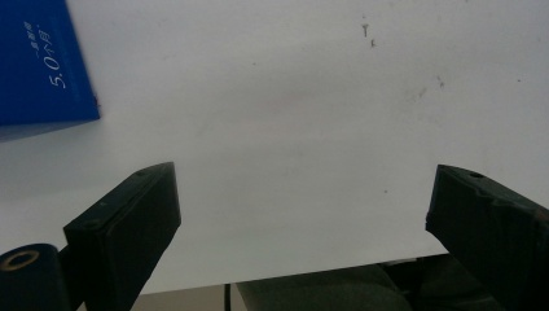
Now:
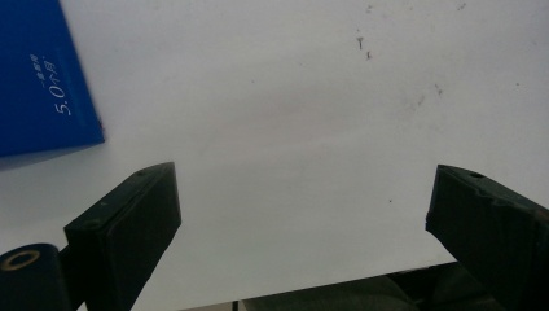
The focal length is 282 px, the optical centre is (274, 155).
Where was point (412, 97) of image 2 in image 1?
[414, 88]
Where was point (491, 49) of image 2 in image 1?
[495, 44]
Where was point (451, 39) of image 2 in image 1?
[456, 31]
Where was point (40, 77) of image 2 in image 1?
[34, 46]
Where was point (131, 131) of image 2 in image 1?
[128, 109]
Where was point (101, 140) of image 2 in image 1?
[96, 117]
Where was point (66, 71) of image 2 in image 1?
[62, 43]
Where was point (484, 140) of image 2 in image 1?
[482, 135]
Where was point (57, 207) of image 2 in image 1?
[49, 184]
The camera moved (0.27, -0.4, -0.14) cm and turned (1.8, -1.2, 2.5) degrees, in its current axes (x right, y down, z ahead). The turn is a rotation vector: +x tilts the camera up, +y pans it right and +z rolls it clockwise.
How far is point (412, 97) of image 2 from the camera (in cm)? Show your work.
Same point in image 1: (414, 88)
Lens distortion: small
Without the rotation = (414, 88) rotated by (-1.8, 1.2, -2.5) degrees = (417, 90)
Disparity in y = 90 - 97 = -7 px, too small to triangulate
Estimated depth ~ 18.5 cm
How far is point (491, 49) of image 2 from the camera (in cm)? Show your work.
Same point in image 1: (495, 44)
Lens distortion: small
Without the rotation = (495, 44) rotated by (-1.8, 1.2, -2.5) degrees = (497, 43)
Disparity in x = 497 - 491 = 6 px, too small to triangulate
Estimated depth ~ 17.9 cm
